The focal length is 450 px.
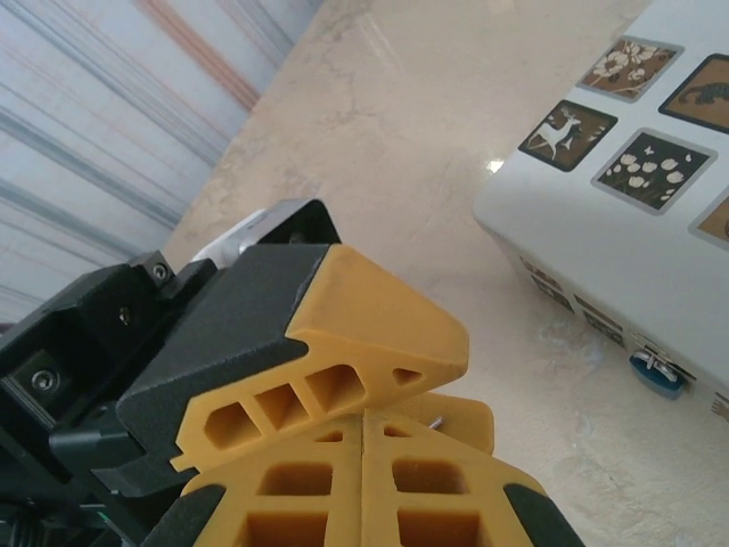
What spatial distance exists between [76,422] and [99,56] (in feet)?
1.989

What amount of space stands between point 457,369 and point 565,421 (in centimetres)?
21.4

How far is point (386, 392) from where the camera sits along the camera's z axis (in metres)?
0.090

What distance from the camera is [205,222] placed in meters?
0.585

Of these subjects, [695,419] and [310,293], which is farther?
[695,419]

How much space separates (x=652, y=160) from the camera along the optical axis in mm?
218

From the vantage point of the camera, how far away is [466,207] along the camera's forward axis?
371mm

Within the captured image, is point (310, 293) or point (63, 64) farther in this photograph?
point (63, 64)

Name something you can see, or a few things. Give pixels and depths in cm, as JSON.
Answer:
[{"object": "padlock", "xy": [658, 373], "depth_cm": 22.2}]

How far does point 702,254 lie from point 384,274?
0.164 meters

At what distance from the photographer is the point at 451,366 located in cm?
9.1

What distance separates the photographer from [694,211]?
0.198 meters

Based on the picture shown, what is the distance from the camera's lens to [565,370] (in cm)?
27.8

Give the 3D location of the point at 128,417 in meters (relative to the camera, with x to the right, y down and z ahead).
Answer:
(-0.045, 0.028, 0.086)

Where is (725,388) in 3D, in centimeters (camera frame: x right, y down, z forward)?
(13.9, 4.5, 17.0)

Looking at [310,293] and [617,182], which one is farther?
[617,182]

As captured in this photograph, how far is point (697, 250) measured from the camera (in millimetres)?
191

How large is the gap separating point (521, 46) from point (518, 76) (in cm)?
3.9
